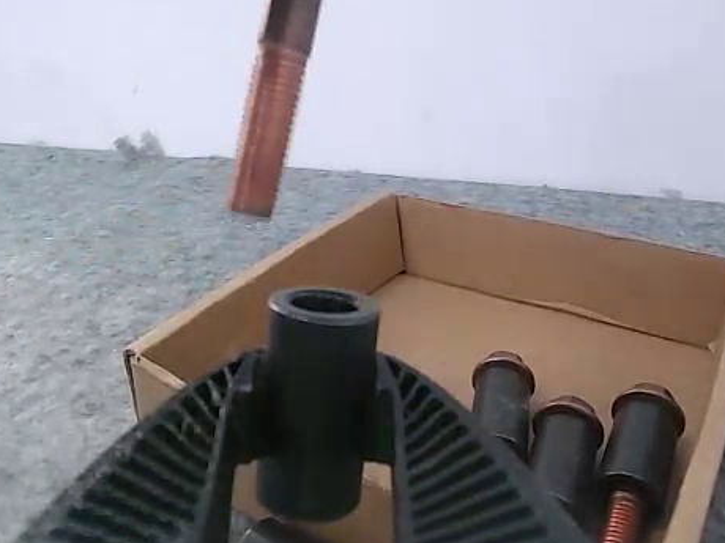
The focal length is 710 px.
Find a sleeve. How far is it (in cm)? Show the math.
Position in the image: (319, 373)
Endpoints: (311, 520), (326, 289)
Span in the image = sqrt((326 - 311)**2 + (520 - 289)**2) = 231 px
Actual span ~ 3.8 cm
Distance = focal length * actual span / span in the image = 710 * 3.8 / 231 = 11.7 cm
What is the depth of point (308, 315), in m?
0.113
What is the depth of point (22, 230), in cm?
41.2
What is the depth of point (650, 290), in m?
0.268
